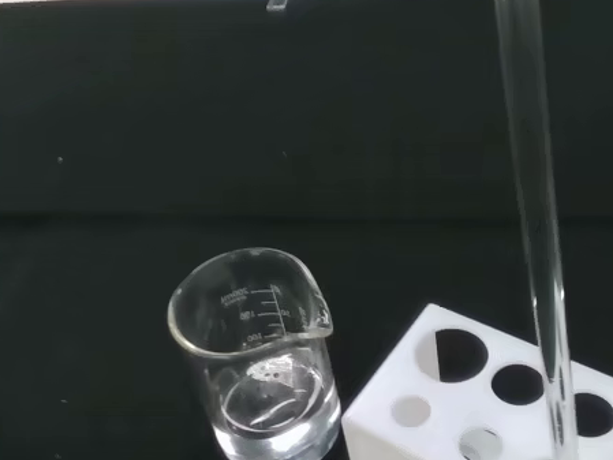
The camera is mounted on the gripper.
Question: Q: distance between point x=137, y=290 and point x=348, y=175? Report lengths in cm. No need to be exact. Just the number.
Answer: 17

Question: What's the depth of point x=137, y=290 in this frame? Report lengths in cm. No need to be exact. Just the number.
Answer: 54

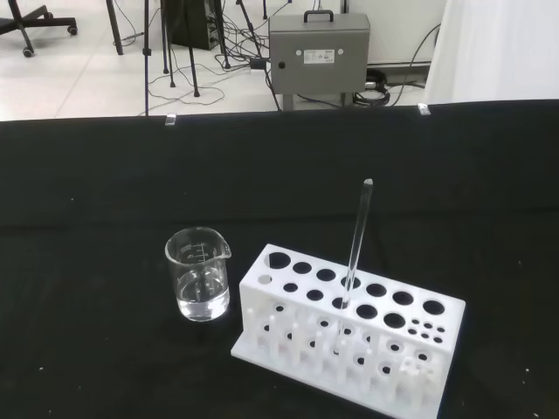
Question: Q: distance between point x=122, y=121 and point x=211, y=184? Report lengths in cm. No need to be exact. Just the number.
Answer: 29

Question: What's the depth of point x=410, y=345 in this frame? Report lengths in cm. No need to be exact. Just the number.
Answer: 52

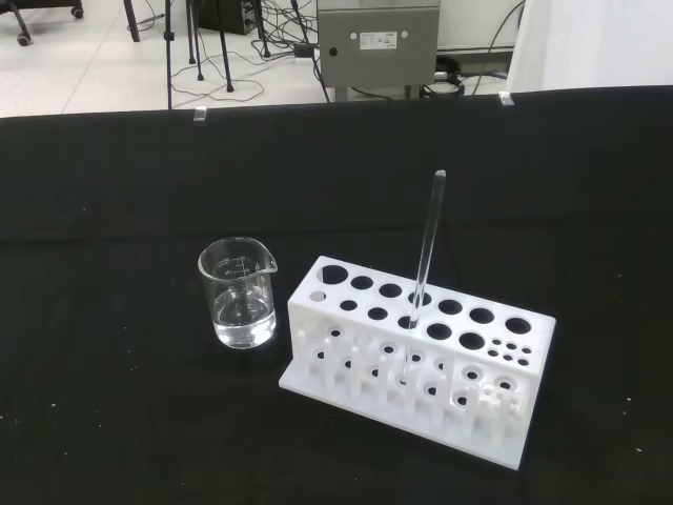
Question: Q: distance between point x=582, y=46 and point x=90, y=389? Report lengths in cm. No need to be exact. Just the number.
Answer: 149

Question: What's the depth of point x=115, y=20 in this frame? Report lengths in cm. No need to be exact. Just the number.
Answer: 342

